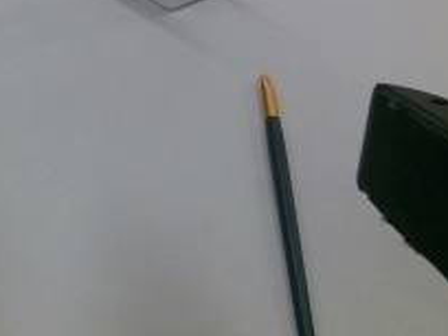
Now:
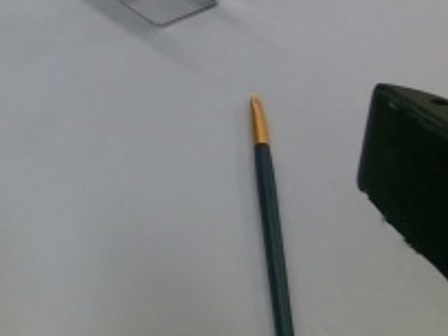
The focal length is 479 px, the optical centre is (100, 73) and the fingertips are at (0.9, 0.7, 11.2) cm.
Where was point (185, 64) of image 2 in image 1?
[195, 48]
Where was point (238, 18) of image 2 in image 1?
[246, 3]
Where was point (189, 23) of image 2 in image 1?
[200, 7]
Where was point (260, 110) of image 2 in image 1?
[270, 88]
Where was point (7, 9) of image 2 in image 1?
out of view
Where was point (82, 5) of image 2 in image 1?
out of view
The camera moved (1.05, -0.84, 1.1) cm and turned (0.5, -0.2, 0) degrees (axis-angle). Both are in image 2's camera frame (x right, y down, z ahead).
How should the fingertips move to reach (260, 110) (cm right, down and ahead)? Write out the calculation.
Match in image 1: (270, 88)
Lens distortion: small
Without the rotation = (270, 88) rotated by (-0.5, 0.2, 0) degrees = (272, 92)
Disparity in y = 92 − 110 = -18 px
Pixels from centre = 92 − 73 = 19 px
Depth = (focal length × move down − pixels from centre × move ahead) / disparity = (479 × (-0.84) − 19 × 1.1) / (-18) = (-402.36 − 20.9) / (-18) = -423.26 / (-18) = 23.5 cm
Right of the camera = (x − centre x) × depth / focal length = (260 − 100) × 23.5 / 479 = 7.8 cm
Down from the camera = (y − centre y) × depth / focal length = (110 − 73) × 23.5 / 479 = 1.8 cm
From the fingertips = (right, down, depth) − fingertips = (7.8, 1.8, 23.5) − (0.9, 0.7, 11.2) = (6.9, 1.1, 12.3) cm
Is that point where the fingertips would close? no
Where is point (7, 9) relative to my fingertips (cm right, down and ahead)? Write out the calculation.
Match in image 1: out of view, so can't triangulate
Depth ≈ 35.7 cm
Right of the camera = (x − centre x) × depth / focal length = (7 − 100) × 35.7 / 479 = -6.9 cm
Down from the camera = (y − centre y) × depth / focal length = (9 − 73) × 35.7 / 479 = -4.8 cm
From the fingertips = (right, down, depth) − fingertips = (-6.9, -4.8, 35.7) − (0.9, 0.7, 11.2) = (-7.8, -5.5, 24.5) cm
Is that point where the fingertips would close? no
